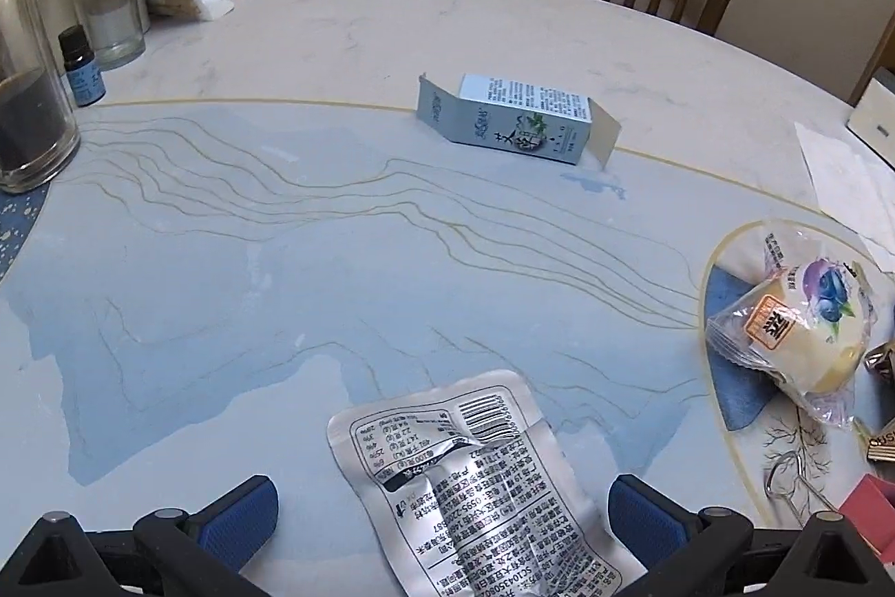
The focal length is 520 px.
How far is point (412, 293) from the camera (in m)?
0.206
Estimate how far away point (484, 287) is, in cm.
21.1
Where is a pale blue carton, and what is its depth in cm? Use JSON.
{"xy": [519, 119], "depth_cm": 24.2}
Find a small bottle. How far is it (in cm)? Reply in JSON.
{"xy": [82, 71], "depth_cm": 24.9}
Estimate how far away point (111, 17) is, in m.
0.277
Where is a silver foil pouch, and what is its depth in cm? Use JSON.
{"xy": [471, 491], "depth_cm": 14.8}
